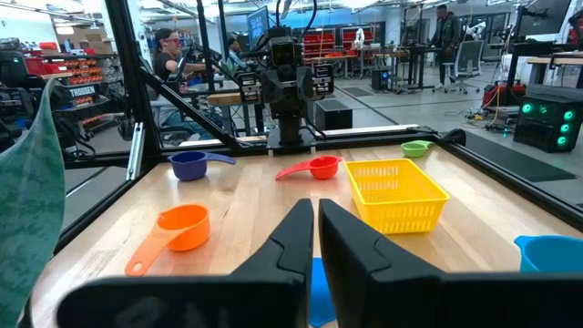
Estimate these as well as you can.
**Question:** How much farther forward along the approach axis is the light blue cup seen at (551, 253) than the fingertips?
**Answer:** approx. 14.6 cm

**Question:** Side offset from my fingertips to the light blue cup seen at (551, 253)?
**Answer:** right by 24.8 cm

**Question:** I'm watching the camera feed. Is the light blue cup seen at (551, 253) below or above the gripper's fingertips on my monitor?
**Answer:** below

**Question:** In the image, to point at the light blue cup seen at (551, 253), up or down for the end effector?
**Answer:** down

